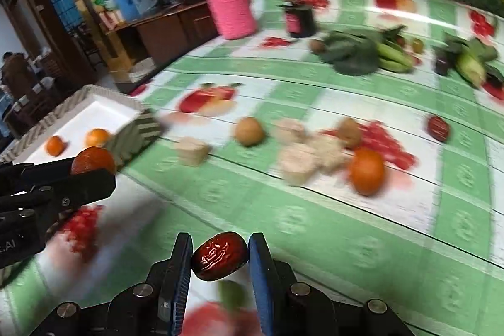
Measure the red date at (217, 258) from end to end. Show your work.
Real span ≈ 2.8 cm
Edges: (194, 274), (244, 240)
Apparent span = √((244 − 194)² + (274 − 240)²) = 60 px
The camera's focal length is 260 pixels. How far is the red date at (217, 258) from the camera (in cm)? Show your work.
Distance = focal length × real span / apparent span = 260 × 2.8 / 60 = 12.1 cm
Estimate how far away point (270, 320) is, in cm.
6.8
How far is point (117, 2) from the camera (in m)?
1.404
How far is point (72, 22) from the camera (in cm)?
333.4
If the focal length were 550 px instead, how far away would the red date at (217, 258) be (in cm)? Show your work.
Distance = focal length × real span / apparent span = 550 × 2.8 / 60 = 25.7 cm
